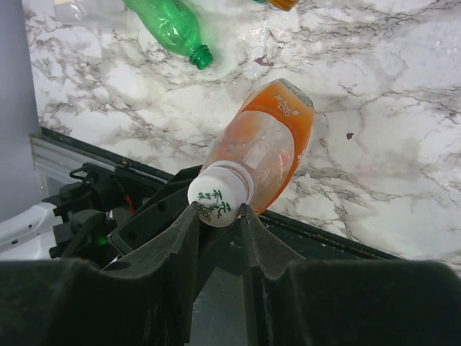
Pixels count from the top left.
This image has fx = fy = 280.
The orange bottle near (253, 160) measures 2.2 in across.
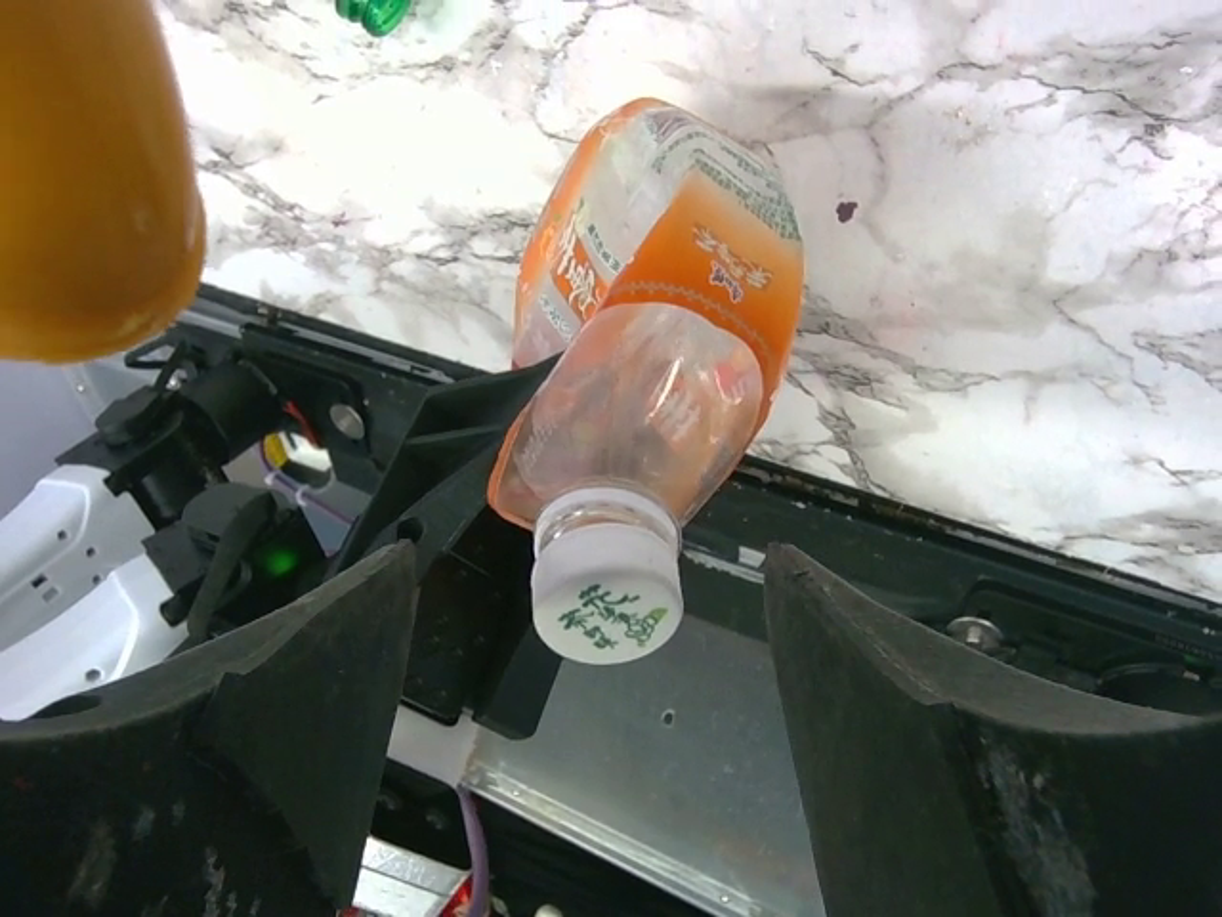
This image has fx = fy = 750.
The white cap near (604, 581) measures 1.1 in across.
